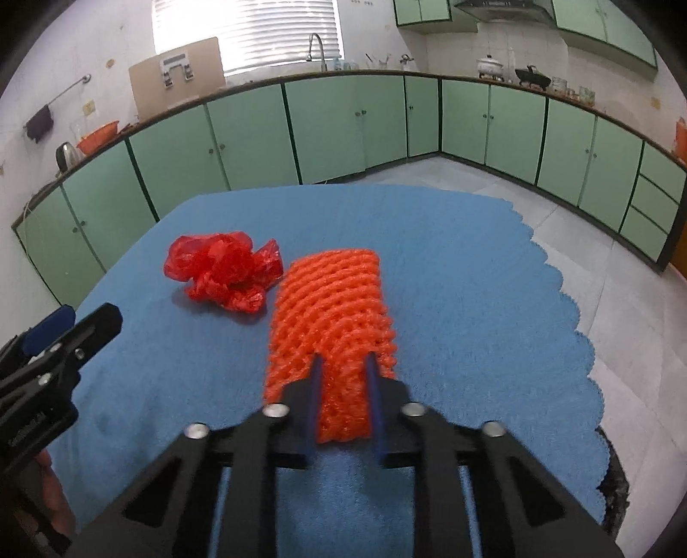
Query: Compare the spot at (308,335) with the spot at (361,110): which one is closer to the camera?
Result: the spot at (308,335)
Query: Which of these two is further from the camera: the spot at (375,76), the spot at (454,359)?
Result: the spot at (375,76)
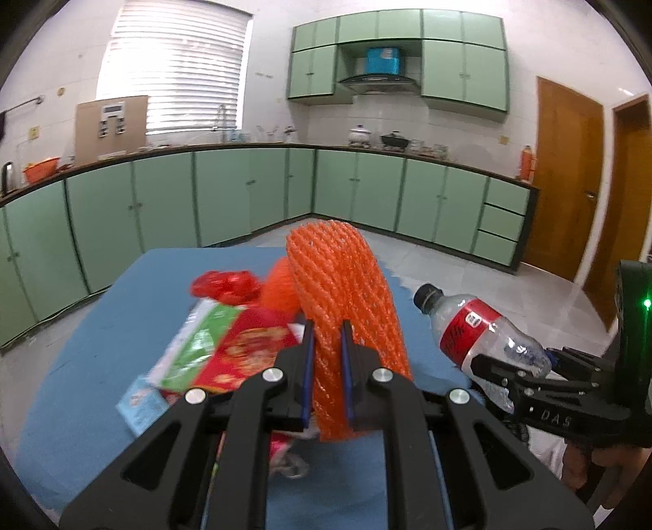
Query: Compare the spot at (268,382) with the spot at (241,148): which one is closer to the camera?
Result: the spot at (268,382)
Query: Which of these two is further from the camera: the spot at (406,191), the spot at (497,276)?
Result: the spot at (406,191)
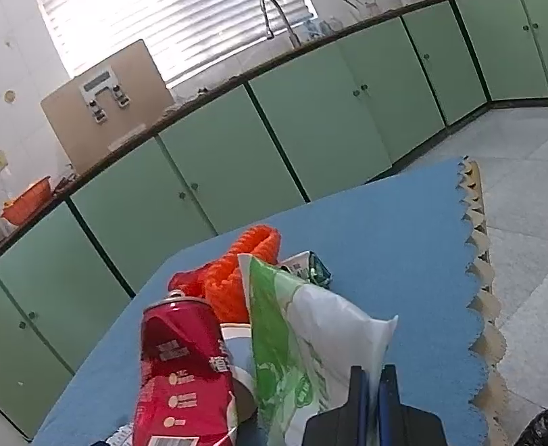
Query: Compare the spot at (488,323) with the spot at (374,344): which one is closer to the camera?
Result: the spot at (374,344)
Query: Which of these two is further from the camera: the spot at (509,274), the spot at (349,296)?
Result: the spot at (509,274)
